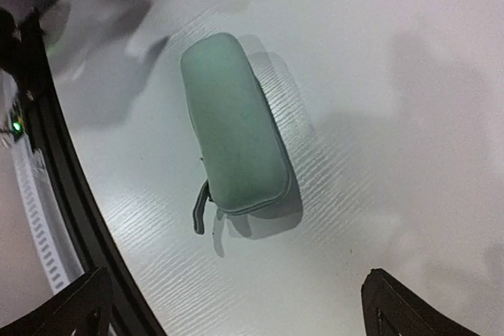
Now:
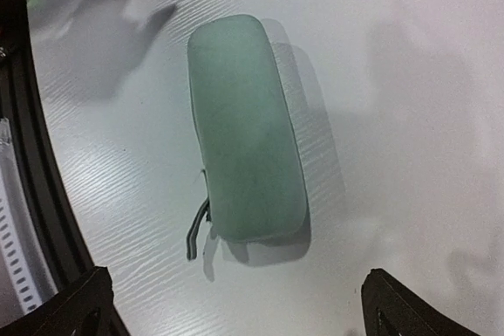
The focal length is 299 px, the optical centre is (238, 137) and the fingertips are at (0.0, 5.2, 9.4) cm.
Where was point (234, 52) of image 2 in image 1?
[215, 62]
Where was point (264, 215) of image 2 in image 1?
[249, 181]
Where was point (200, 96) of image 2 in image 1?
[191, 100]
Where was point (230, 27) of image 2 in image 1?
[210, 44]
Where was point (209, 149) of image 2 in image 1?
[202, 139]
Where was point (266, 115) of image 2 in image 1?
[243, 105]
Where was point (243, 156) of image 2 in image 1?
[228, 139]
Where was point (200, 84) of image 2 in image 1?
[191, 90]
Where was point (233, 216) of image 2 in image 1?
[226, 187]
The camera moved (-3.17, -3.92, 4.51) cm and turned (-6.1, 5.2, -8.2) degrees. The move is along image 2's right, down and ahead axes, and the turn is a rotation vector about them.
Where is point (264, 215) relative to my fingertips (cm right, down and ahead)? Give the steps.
Match in image 1: (249, 181)
Lens distortion: small
Corrected for the turn = (249, 181) rotated by (6.1, -5.2, 8.2) degrees = (218, 148)
Shift in y = 148 - 215 = -67 px
Pixels from centre = 148 - 137 = 11 px
Depth = (focal length · move down - pixels from centre · move ahead) / shift = (299 · (-3.92) - 11 · 4.51) / (-67) = (-1172.08 - 49.61) / (-67) = -1221.69 / (-67) = 18.2 cm
Right of the camera = (x - centre x) · depth / focal length = (264 - 238) · 18.2 / 299 = 1.6 cm
Down from the camera = (y - centre y) · depth / focal length = (215 - 137) · 18.2 / 299 = 4.7 cm
From the fingertips = (right, down, depth) - fingertips = (1.6, 4.7, 18.2) - (0.0, 5.2, 9.4) = (1.6, -0.5, 8.8) cm
Would the fingertips close on that exact spot? no
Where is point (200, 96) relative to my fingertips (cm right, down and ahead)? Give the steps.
Match in image 1: (191, 100)
Lens distortion: small
Corrected for the turn = (191, 100) rotated by (6.1, -5.2, 8.2) degrees = (170, 58)
Shift in y = 58 - 96 = -38 px
Pixels from centre = 58 - 137 = -79 px
Depth = (focal length · move down - pixels from centre · move ahead) / shift = (299 · (-3.92) - (-79) · 4.51) / (-38) = (-1172.08 - (-356.29)) / (-38) = -815.79 / (-38) = 21.5 cm
Right of the camera = (x - centre x) · depth / focal length = (200 - 238) · 21.5 / 299 = -2.7 cm
Down from the camera = (y - centre y) · depth / focal length = (96 - 137) · 21.5 / 299 = -2.9 cm
From the fingertips = (right, down, depth) - fingertips = (-2.7, -2.9, 21.5) - (0.0, 5.2, 9.4) = (-2.7, -8.1, 12.1) cm
Would the fingertips close on that exact spot? no
